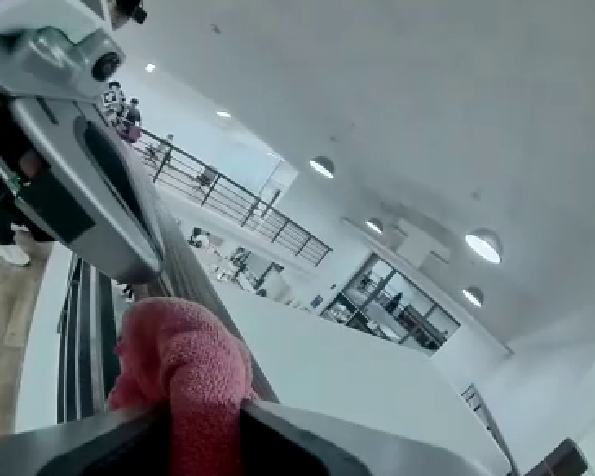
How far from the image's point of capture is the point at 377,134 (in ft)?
16.81

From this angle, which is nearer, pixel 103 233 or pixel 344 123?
pixel 103 233

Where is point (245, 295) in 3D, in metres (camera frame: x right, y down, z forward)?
(-0.494, 0.564, 2.348)

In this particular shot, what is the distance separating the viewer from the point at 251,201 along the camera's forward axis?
7.02 metres

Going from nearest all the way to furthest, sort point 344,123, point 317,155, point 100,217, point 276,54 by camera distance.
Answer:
point 100,217, point 276,54, point 344,123, point 317,155

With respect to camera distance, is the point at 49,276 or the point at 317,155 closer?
the point at 49,276

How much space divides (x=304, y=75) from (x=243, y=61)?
112.8 centimetres

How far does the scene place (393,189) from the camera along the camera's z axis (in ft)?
22.15

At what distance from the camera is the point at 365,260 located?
28.105 ft

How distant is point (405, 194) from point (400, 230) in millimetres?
901

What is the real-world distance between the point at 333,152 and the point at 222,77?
3.23 metres

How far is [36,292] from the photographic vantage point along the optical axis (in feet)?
2.92

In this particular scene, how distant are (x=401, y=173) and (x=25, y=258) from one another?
653.9 centimetres

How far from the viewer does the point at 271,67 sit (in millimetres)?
4393

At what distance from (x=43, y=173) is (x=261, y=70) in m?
5.38

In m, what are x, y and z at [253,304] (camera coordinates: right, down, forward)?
(-0.393, 0.615, 2.246)

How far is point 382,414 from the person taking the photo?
1303 mm

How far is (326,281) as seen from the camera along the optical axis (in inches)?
352.17

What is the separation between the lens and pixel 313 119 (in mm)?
5564

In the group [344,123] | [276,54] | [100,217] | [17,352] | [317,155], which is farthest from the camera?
[317,155]

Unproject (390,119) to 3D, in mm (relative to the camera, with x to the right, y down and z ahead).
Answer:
(1735, -2103, 4512)

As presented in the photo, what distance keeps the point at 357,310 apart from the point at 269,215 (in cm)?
421.9

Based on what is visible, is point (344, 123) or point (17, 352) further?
point (344, 123)
